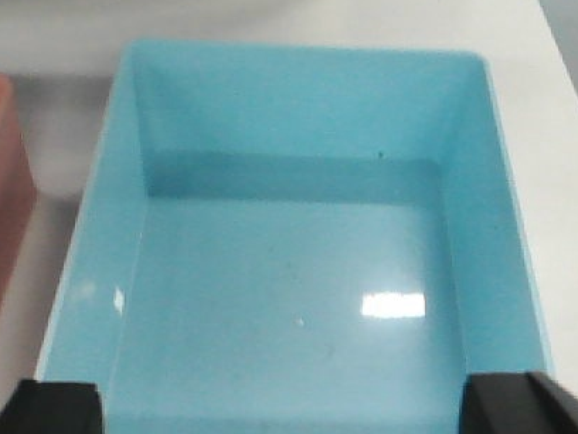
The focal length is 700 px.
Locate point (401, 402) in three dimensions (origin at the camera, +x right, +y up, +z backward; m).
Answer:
(0.067, -0.110, -0.416)

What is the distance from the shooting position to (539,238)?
0.496 meters

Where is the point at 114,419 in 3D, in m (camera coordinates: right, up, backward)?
(-0.101, -0.117, -0.407)

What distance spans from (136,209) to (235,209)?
6.9cm

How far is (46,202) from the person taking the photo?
499mm

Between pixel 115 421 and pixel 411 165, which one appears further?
pixel 411 165

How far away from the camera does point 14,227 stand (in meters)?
0.462

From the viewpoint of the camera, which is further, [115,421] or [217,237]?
[217,237]

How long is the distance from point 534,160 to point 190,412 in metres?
0.318

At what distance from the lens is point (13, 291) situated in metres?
0.456

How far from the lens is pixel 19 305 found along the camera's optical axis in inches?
17.71

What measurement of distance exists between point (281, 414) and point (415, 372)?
86 mm

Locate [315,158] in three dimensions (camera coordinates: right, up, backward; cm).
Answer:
(2.0, 4.4, -52.8)

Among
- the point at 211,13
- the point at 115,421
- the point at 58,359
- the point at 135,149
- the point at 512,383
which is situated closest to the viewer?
the point at 512,383

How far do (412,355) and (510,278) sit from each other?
8.8 cm

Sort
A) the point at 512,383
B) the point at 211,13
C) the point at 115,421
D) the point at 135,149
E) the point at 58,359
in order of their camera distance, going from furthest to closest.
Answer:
the point at 211,13 > the point at 135,149 > the point at 115,421 > the point at 58,359 > the point at 512,383

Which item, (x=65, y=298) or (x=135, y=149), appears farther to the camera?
(x=135, y=149)

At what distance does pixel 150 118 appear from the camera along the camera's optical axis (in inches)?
19.44

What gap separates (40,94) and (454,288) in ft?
1.153

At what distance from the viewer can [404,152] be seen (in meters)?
0.524

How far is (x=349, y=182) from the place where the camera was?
516 millimetres

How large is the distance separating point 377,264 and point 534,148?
17.2cm

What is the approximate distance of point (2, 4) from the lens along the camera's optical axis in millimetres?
627
